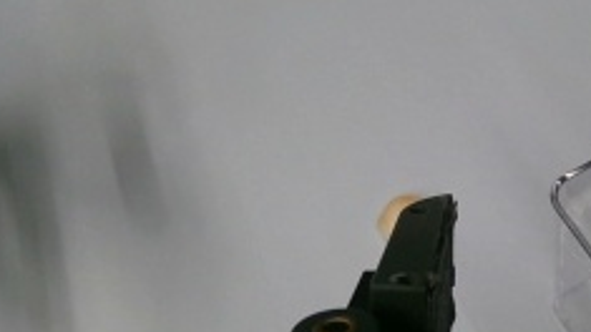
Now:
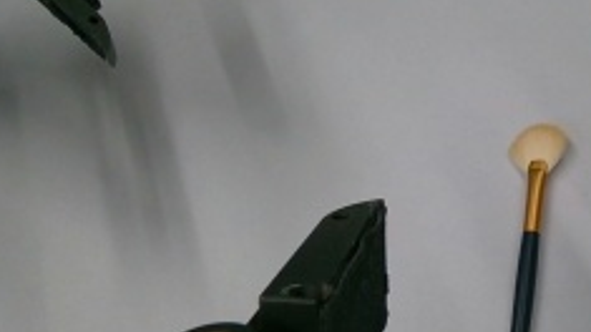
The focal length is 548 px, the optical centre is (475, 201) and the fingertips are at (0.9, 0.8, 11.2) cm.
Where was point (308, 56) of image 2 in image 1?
[197, 149]
